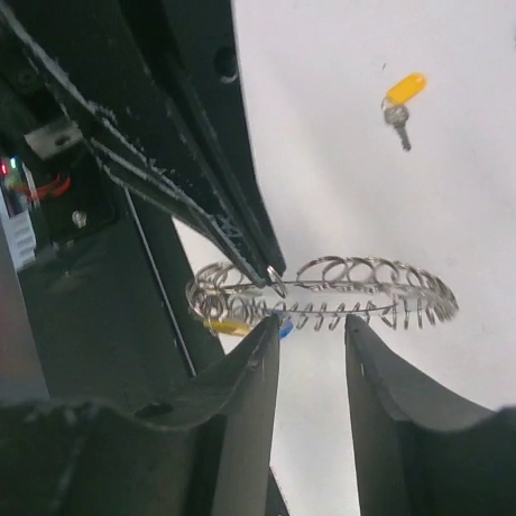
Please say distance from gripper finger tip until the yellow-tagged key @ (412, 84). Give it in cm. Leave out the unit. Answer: 39.3
